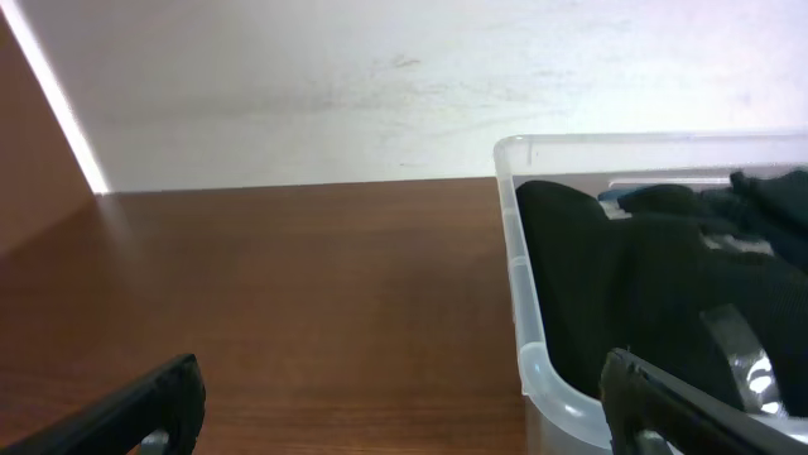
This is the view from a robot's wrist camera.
For alignment with the black garment near (x=629, y=272), is a rightward move of the end effector required? Write 1 for yes and 0 for no.
1
How far past the fingertips, in the pointing direction, is the black garment near (x=629, y=272) in centimeters?
For the fingertips to be even with the black garment near (x=629, y=272), the arm must advance 9.2 cm.
Identify whether the container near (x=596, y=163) is left or right of the gripper in the image.
Relative to the gripper, the container is on the right.
how far forward along the approach axis is the container relative to the finger tips
Report lengths in centimeters.
The along-axis distance from the fingertips to the container works out to 27.1 cm.
